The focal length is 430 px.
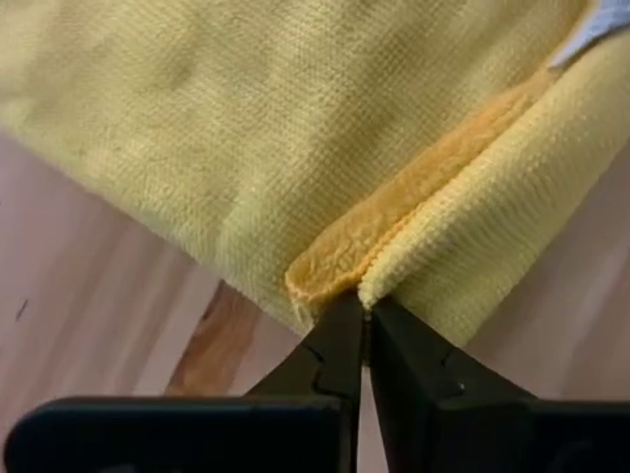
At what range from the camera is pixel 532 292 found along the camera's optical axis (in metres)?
0.116

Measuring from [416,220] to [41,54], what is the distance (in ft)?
0.347

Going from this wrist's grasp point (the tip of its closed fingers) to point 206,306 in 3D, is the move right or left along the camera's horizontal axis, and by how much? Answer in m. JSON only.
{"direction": "left", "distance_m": 0.045}

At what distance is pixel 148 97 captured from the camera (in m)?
0.111

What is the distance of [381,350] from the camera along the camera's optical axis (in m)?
0.085

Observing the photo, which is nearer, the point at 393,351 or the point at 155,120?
the point at 393,351

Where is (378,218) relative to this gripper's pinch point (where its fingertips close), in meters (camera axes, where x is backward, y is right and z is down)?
(0.003, 0.001, -0.024)

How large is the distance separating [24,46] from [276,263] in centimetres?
8.7

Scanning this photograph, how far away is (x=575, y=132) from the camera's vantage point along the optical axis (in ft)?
0.327

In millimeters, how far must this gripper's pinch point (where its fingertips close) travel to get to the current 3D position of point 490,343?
37

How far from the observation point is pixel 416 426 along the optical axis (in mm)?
65

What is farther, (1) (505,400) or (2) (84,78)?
(2) (84,78)

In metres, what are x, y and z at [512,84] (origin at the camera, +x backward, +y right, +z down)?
(-0.107, 0.051, -0.039)

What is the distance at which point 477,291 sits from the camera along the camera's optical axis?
0.106 meters

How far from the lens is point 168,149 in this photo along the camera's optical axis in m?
0.110

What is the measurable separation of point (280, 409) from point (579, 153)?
0.101m

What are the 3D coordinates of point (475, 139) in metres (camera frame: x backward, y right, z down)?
(-0.104, 0.040, -0.024)

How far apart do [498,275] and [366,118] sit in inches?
2.05

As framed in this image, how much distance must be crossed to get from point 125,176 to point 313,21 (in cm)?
6.1

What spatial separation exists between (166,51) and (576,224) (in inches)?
4.74

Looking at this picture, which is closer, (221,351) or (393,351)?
(393,351)

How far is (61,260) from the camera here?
11.9 cm

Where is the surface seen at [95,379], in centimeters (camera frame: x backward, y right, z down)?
(-11.9, -6.1, 3.9)

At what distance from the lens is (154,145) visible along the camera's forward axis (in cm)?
11.0
